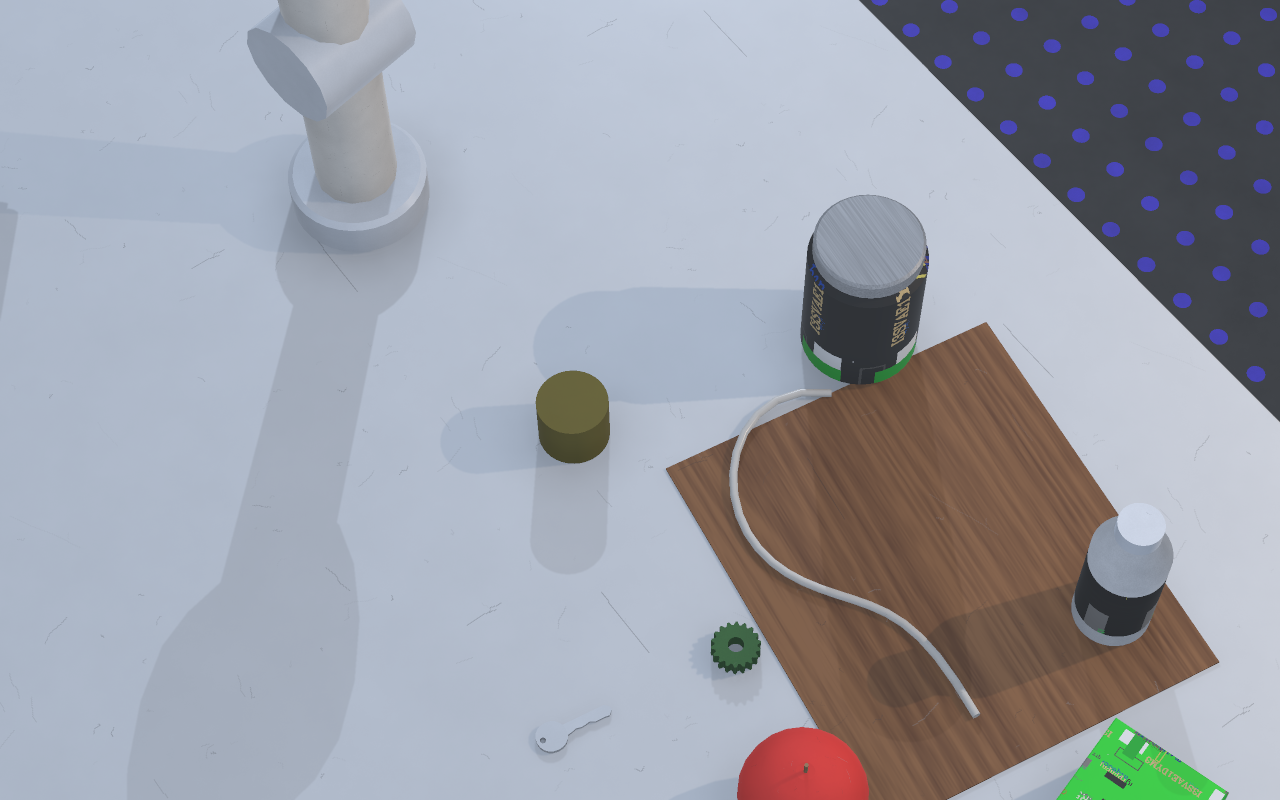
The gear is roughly 0.03 m across.
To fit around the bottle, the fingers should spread 0.05 m.
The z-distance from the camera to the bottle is 1.57 m.
